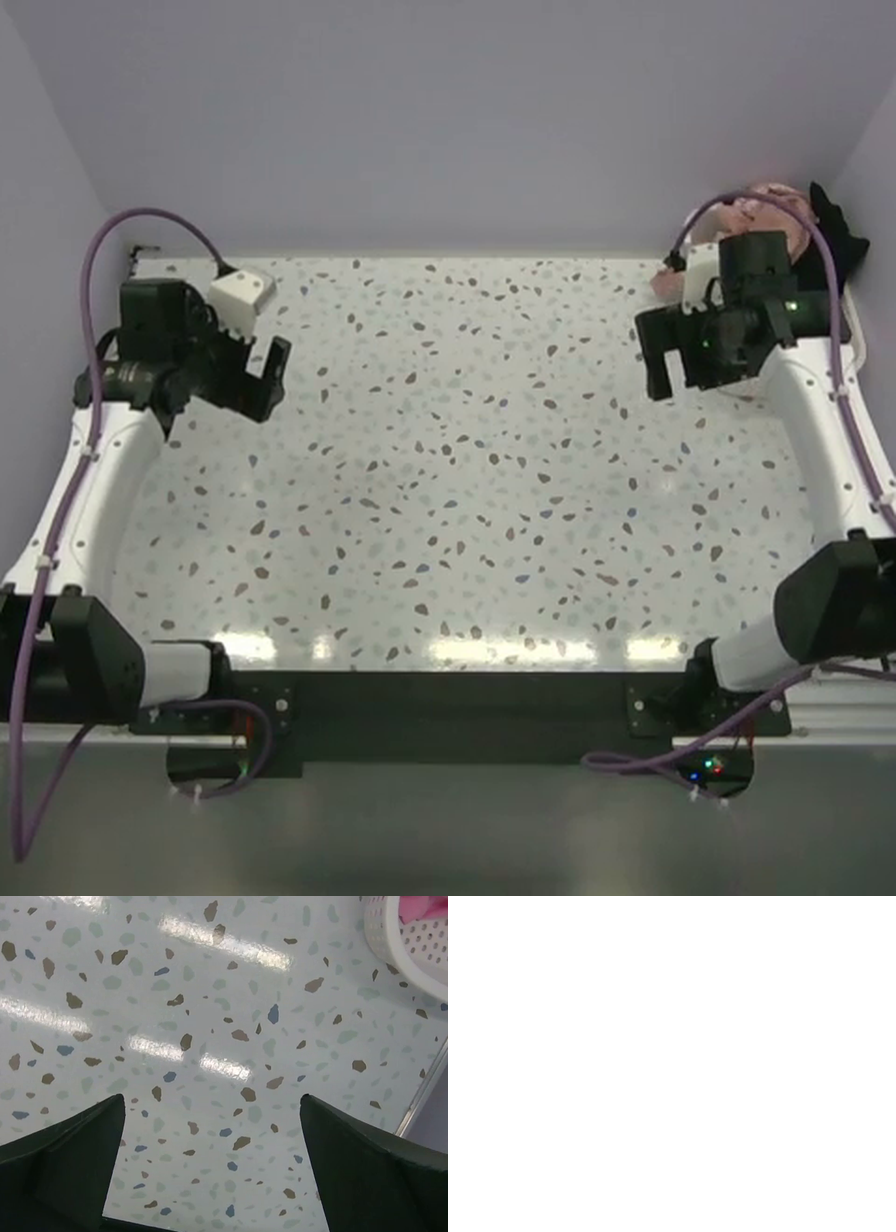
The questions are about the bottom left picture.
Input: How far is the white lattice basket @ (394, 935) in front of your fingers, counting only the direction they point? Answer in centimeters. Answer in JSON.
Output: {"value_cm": 14}
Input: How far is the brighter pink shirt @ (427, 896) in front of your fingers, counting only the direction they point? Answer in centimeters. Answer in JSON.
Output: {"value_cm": 20}
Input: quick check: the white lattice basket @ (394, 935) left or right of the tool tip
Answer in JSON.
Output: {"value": "right"}
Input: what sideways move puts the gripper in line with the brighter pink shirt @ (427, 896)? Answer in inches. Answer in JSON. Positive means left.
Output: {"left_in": -7}
